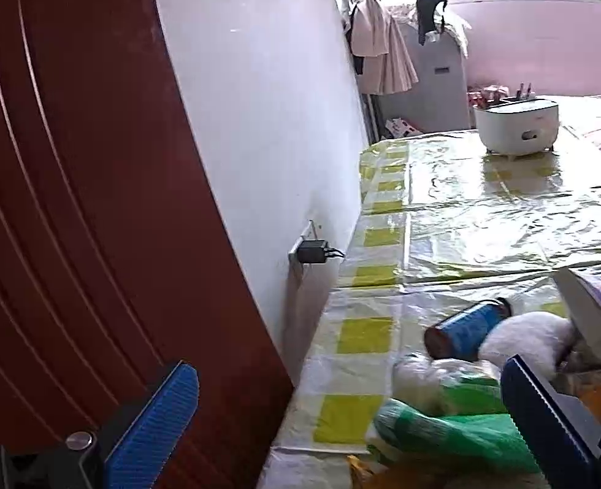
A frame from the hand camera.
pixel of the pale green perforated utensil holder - No pale green perforated utensil holder in this image
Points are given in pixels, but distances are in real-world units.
dist the spot at pixel (59, 161) to the spot at pixel (35, 310) - 8.6 centimeters
the spot at pixel (90, 51)/the spot at pixel (553, 25) farther from lens - The spot at pixel (553, 25)
pixel of the plugged charger - (312, 254)
